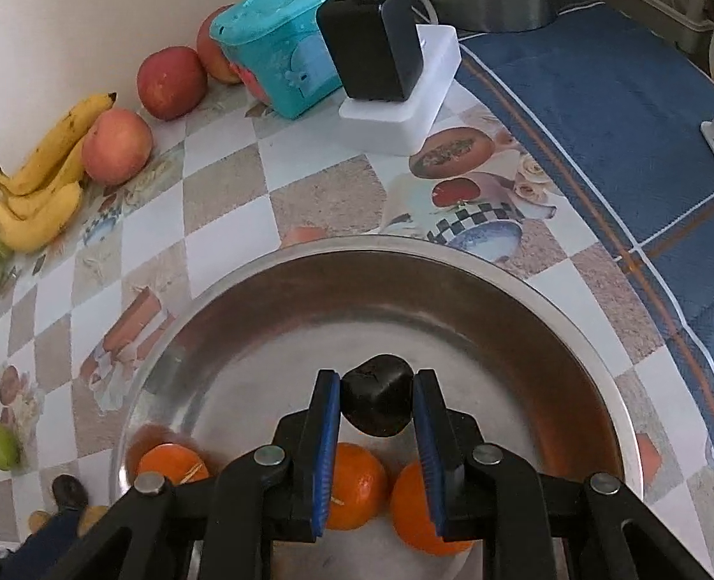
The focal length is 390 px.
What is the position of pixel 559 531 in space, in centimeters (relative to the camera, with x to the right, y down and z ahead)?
(4.3, 5.2, 6.4)

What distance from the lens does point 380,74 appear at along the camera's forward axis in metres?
0.19

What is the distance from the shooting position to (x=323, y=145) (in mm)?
250

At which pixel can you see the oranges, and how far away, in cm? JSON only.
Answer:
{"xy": [352, 484], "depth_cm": 13.0}

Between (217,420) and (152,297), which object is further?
(152,297)

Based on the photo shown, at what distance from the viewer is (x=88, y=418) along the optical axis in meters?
0.21

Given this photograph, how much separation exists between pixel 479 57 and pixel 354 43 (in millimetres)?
133

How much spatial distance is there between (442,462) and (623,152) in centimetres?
21.2

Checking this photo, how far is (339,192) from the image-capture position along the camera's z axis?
0.742 feet

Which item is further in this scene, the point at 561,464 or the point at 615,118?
the point at 615,118

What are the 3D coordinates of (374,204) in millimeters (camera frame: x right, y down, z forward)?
(10, -48, 215)

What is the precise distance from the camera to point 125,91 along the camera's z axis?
0.35m

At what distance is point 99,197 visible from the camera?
321 millimetres

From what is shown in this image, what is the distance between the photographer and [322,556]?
146 mm

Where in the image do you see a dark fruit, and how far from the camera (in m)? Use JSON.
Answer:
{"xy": [376, 395], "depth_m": 0.118}

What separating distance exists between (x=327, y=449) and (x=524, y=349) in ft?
0.30

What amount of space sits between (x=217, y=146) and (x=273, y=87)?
71 millimetres

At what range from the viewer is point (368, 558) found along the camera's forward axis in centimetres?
14.1

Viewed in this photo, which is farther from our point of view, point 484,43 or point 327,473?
point 484,43
